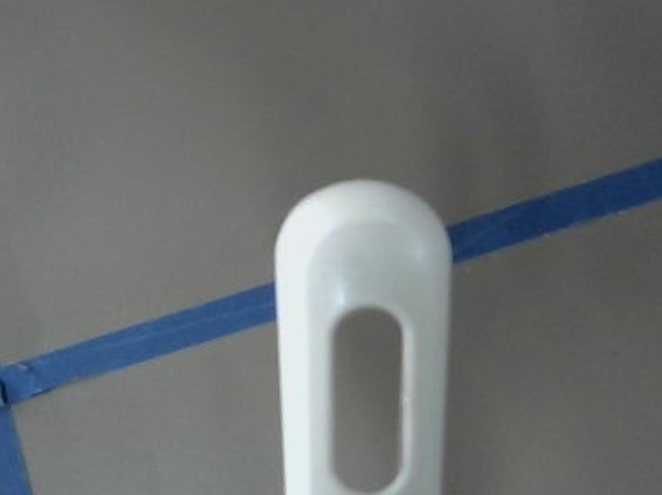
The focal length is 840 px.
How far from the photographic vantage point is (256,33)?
0.233 meters

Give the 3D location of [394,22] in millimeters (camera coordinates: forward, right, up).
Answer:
(232, 17, 61)

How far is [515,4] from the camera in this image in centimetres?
23.2

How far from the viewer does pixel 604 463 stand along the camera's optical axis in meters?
0.216

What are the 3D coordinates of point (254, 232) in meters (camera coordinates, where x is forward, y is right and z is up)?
(0.226, -0.021, 0.004)

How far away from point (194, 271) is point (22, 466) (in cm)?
7.0

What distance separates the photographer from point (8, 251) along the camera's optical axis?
8.96 inches

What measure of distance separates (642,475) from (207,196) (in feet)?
0.439

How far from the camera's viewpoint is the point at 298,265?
0.128m

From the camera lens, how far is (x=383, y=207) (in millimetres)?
128

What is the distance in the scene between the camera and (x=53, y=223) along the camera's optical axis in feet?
0.749

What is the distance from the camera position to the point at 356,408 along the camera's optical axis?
208mm

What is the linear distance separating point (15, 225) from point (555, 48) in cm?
15.4

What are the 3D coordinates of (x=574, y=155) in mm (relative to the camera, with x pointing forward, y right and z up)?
(226, 64, 24)

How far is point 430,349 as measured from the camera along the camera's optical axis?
0.132m

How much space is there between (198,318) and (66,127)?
65 millimetres

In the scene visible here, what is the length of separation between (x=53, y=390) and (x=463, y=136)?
0.129 m

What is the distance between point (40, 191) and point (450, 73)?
0.116m
